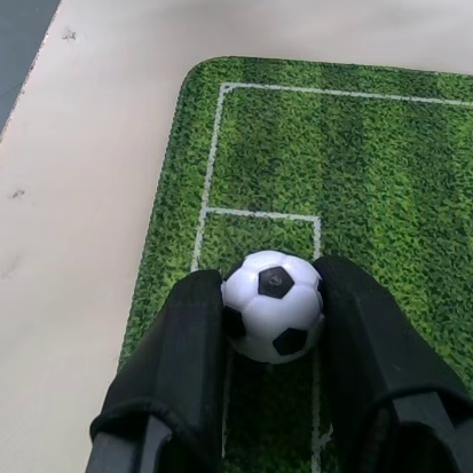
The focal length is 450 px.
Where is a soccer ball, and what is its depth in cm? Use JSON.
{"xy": [274, 305], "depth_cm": 8.0}
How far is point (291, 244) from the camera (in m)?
0.11
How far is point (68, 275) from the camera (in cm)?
10.6
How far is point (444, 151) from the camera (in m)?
0.13
